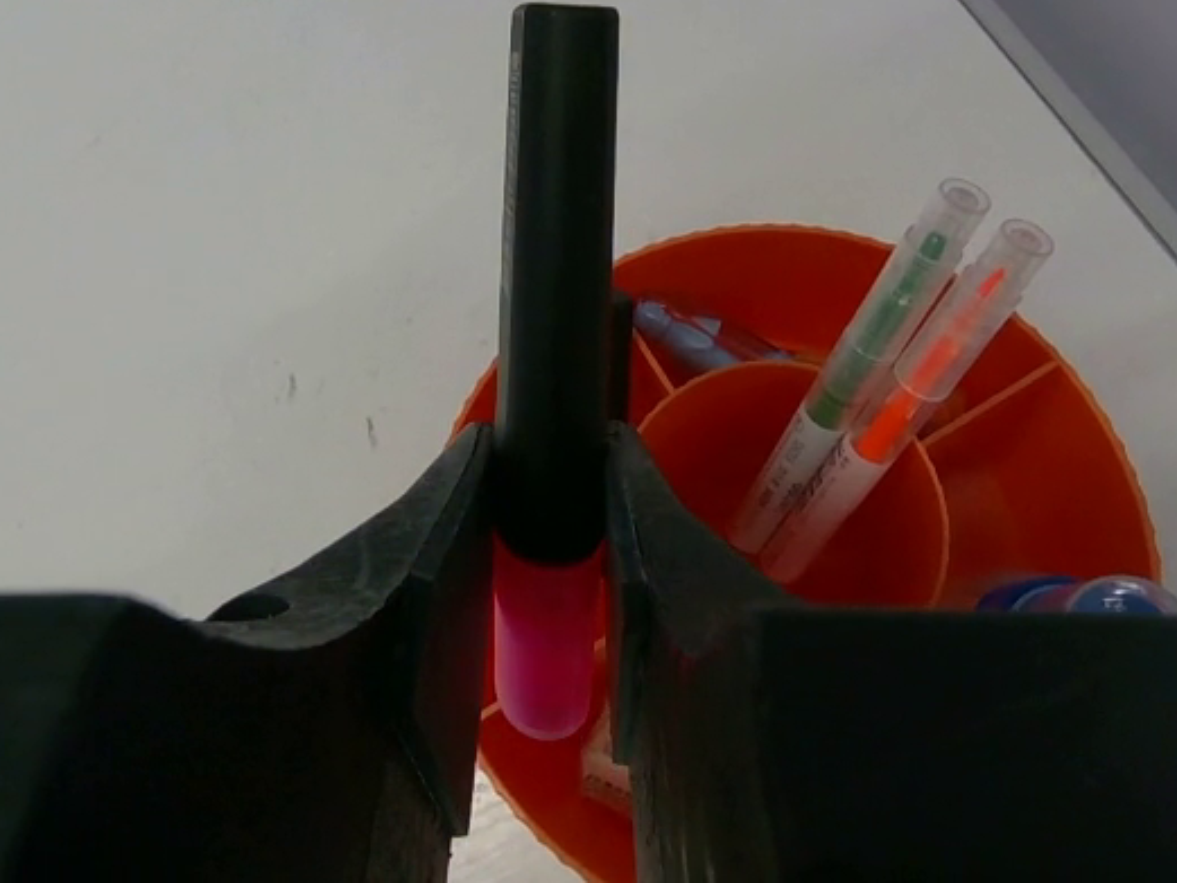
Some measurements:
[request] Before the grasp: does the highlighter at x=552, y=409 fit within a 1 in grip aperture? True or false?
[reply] true
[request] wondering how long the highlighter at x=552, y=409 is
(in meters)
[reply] Around 0.111 m, longest side.
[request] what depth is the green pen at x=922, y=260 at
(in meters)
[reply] Approximately 0.140 m.
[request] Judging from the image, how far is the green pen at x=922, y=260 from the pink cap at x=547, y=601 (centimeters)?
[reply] That's roughly 7.9 cm.
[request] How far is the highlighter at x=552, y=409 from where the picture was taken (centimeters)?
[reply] 12.4 cm.
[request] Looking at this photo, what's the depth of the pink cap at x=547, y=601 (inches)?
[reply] I'd say 5.2 in.
